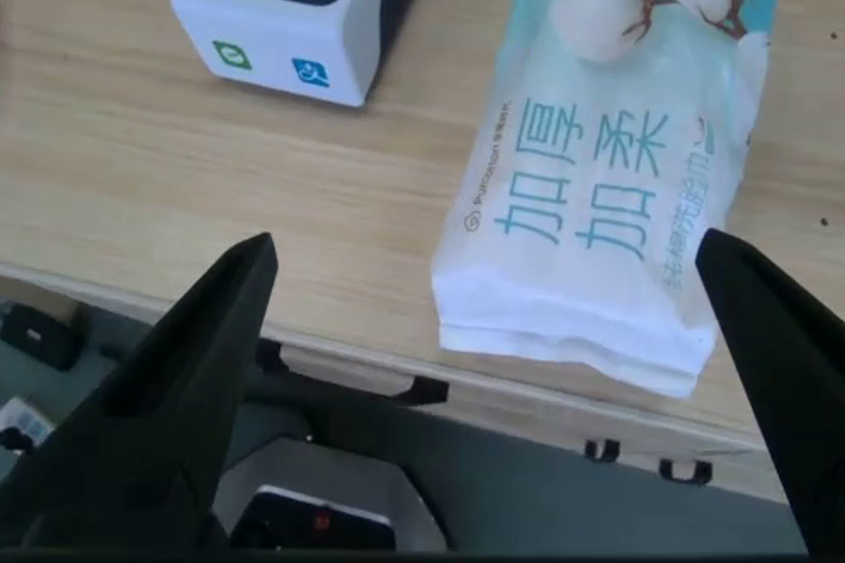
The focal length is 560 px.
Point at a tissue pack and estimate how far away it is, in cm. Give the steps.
Position in the image: (606, 187)
Opposite edges: (478, 134), (739, 184)
Size in pixels = sqrt((739 - 478)^2 + (184 - 134)^2) = 266 px
True size: about 10.3 cm
Distance from the camera = focal length * true size / size in pixels = 560 * 10.3 / 266 = 21.7 cm
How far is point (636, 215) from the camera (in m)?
0.194
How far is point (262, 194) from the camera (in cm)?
29.7
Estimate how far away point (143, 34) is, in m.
0.334
